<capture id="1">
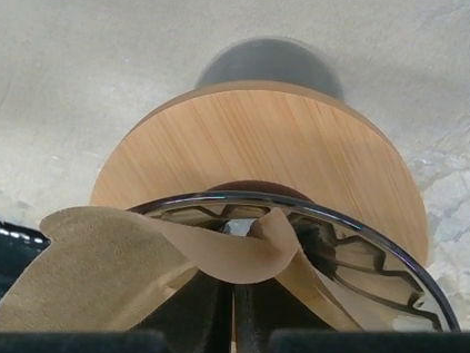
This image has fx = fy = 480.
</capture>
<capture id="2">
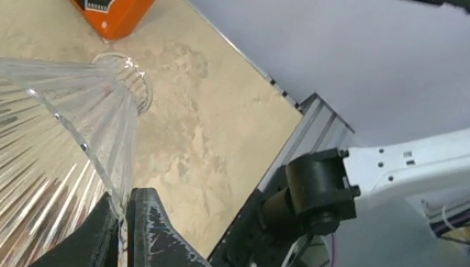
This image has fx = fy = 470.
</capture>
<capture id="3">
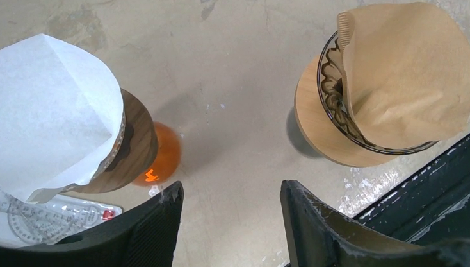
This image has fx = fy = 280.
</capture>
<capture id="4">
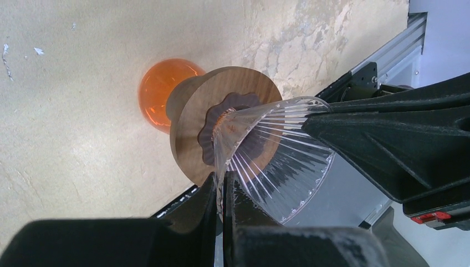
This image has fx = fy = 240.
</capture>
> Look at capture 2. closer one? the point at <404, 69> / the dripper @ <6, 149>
dripper @ <6, 149>
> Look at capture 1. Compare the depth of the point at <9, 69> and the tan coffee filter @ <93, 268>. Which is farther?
point at <9, 69>
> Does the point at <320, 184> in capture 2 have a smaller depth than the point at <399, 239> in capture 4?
Yep.
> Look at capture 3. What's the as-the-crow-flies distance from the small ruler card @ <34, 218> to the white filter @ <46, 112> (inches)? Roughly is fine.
10
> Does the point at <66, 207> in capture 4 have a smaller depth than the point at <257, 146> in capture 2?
Yep.
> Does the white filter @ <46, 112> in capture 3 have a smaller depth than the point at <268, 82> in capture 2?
Yep.
